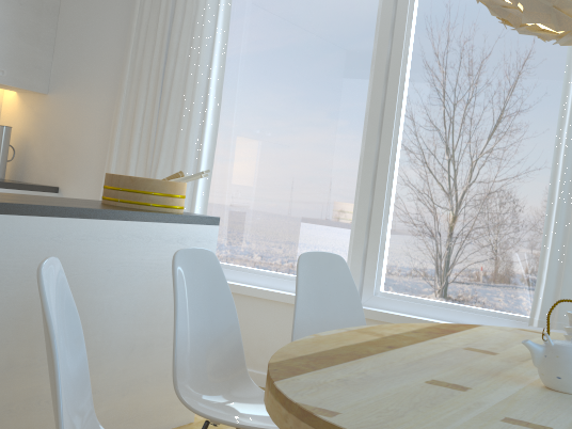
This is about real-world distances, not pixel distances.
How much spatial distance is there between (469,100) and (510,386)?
3.03 metres

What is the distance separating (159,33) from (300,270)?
2740 mm

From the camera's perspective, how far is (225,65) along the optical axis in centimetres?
570

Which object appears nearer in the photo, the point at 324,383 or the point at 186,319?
the point at 324,383

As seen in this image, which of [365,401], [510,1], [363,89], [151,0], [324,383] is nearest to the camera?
[365,401]

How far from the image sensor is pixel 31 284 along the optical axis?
325 centimetres

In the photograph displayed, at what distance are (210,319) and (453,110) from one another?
2604 millimetres

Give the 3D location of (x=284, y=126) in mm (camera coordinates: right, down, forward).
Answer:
(-10, -516, 5515)

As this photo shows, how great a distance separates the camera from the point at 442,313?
506cm

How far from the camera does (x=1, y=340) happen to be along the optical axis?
124 inches

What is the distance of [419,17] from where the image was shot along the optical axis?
519 cm

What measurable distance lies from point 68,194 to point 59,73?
818 mm

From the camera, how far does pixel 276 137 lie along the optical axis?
18.2 ft

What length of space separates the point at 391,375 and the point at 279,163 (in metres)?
3.43

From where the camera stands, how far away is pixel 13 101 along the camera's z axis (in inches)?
248

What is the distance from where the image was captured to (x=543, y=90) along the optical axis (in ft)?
16.1

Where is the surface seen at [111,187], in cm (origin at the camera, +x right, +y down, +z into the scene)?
(-77, -12, 415)

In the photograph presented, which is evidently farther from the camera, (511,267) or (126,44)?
(126,44)

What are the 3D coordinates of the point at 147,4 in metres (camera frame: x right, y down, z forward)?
(-0.86, -1.31, 5.78)

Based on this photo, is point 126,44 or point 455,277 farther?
point 126,44

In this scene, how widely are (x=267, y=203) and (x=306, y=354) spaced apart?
3297 millimetres

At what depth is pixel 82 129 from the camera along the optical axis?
6.03m

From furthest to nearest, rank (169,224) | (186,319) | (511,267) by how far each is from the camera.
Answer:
(511,267) > (169,224) > (186,319)
